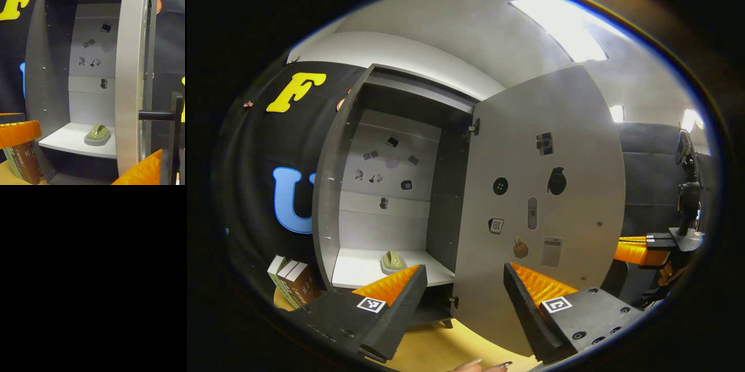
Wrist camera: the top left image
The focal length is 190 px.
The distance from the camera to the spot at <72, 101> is 30 inches.
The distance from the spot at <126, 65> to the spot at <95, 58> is 24 inches.
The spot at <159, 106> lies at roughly 34 inches from the camera.
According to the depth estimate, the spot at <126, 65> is 5 inches from the camera.
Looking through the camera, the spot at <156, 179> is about 4 inches away.
